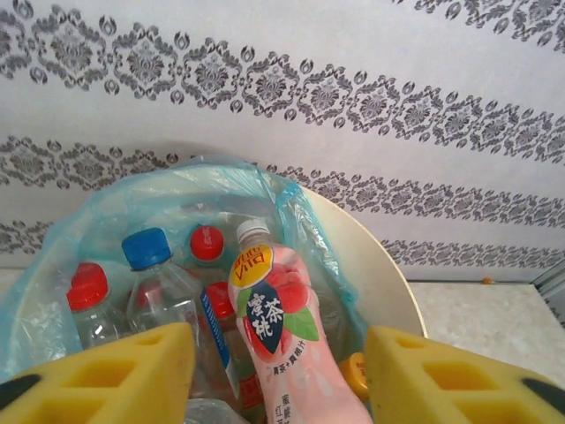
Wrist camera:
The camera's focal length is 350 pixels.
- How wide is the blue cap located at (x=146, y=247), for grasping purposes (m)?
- 0.030 m
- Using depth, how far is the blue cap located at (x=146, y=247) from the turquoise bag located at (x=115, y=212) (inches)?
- 1.3 in
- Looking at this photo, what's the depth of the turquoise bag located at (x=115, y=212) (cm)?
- 24.0 cm
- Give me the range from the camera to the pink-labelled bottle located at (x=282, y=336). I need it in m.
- 0.230 m
